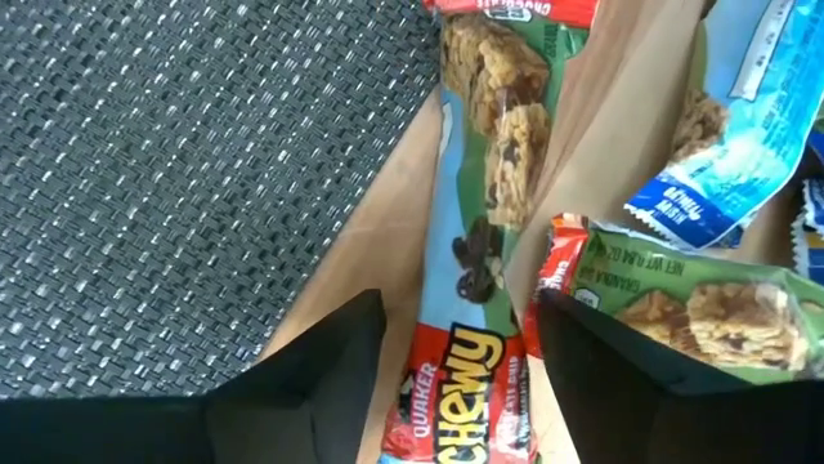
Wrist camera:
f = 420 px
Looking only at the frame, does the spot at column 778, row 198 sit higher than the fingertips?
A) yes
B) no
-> A)
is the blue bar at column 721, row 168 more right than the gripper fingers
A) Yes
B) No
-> A)
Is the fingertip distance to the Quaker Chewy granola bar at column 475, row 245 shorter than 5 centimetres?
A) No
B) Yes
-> B)
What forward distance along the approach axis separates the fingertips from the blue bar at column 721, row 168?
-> 1.0 centimetres
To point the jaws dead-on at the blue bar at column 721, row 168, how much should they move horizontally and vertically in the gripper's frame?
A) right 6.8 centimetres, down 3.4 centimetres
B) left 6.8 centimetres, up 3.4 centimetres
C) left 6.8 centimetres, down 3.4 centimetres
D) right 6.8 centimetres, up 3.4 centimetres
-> D)
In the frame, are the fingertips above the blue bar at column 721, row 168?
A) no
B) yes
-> A)
